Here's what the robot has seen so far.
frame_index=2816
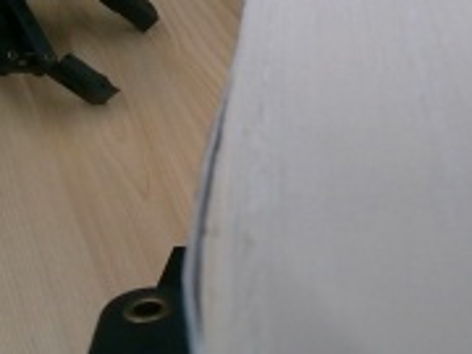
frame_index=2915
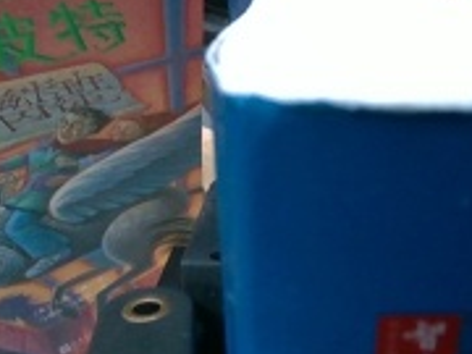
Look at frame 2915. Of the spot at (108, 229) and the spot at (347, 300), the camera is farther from the spot at (108, 229).
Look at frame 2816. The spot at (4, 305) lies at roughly 0.320 metres from the camera.
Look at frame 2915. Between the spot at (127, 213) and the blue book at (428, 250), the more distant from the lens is the spot at (127, 213).
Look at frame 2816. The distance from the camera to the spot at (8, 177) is 0.367 metres.
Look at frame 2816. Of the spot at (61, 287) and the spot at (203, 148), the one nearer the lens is the spot at (61, 287).
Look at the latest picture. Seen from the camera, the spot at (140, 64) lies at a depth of 0.225 metres.
